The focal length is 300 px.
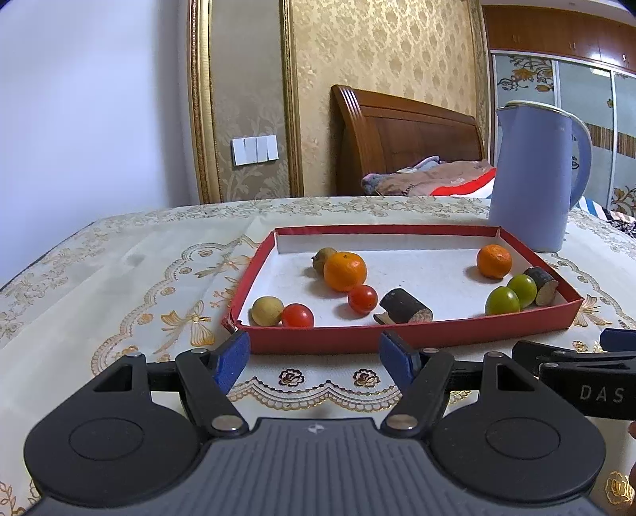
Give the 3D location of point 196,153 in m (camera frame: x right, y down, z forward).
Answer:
(-0.368, -0.341, 0.826)

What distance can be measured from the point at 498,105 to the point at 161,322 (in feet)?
13.356

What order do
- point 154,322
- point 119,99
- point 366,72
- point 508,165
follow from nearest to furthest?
point 154,322 → point 508,165 → point 119,99 → point 366,72

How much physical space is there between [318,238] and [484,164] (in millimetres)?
2035

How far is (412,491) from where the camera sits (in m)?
0.039

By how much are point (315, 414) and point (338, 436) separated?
136 millimetres

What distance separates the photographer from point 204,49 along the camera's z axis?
0.702m

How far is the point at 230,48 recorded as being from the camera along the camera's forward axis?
77.2 centimetres

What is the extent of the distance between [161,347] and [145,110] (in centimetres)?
85.9

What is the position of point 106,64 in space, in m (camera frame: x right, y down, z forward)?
(-0.639, -0.612, 0.582)

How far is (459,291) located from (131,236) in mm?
565

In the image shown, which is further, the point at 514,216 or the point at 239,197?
the point at 239,197

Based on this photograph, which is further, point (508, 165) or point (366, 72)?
point (366, 72)

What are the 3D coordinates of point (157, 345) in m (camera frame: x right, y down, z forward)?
(-0.143, 0.074, 0.236)

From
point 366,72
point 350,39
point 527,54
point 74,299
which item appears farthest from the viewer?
point 527,54

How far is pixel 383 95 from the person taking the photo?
1.332 meters

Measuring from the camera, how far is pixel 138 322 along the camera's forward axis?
266 mm

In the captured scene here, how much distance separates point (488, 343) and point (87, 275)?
1.700ft

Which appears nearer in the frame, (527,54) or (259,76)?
(259,76)

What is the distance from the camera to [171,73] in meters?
0.750

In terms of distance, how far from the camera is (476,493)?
3.5 centimetres

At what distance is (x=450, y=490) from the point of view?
3.7 centimetres

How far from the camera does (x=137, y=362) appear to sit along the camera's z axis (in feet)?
0.268
